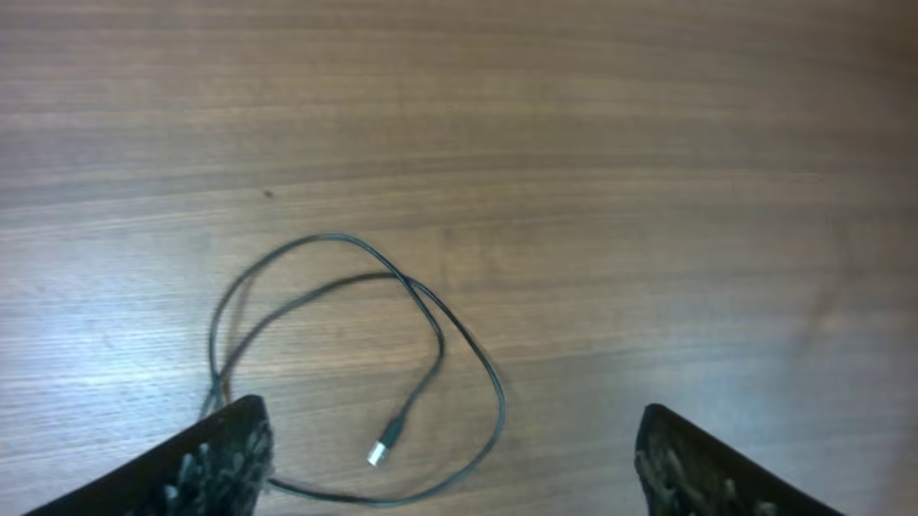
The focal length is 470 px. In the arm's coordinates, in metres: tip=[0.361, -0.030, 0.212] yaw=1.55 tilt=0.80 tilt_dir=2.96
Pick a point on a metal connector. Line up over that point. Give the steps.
Metal connector: pixel (377, 453)
Where the gripper would land: (401, 420)
Offset right in the image ≈ -0.014 m
Offset up in the image ≈ -0.020 m
Image right, in the arm's axes = (cos(yaw), sin(yaw)) = (cos(1.55), sin(1.55)) = (0.021, 1.000)
Image up, in the arm's axes = (-sin(yaw), cos(yaw)) = (-1.000, 0.021)
Move = offset right × image right + offset up × image up = -0.014 × (0.021, 1.000) + (-0.020) × (-1.000, 0.021) = (0.020, -0.014) m
Goal = tip + move = (0.361, -0.030) + (0.020, -0.014) = (0.381, -0.044) m
Distance to move = √(0.020² + (-0.014)²) = 0.024 m
Lined up to begin with (within 0.02 m)? 0.024 ≥ 0.02, so no
